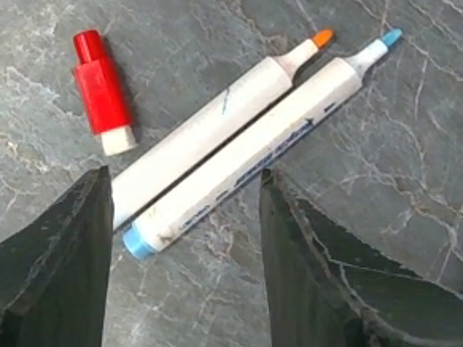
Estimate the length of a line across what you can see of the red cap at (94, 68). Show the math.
Physical size ~ 3.3 cm
Opposite edges: (84, 33), (112, 129)
Size in pixels = sqrt((112 - 84)**2 + (129 - 33)**2) = 100 px
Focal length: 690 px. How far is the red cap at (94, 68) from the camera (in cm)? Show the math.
Distance = focal length * physical size / size in pixels = 690 * 3.3 / 100 = 22.8 cm
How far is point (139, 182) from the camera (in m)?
0.221
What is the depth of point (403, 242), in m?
0.225
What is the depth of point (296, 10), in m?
0.230
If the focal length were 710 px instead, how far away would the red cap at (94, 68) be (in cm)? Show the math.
Distance = focal length * physical size / size in pixels = 710 * 3.3 / 100 = 23.4 cm
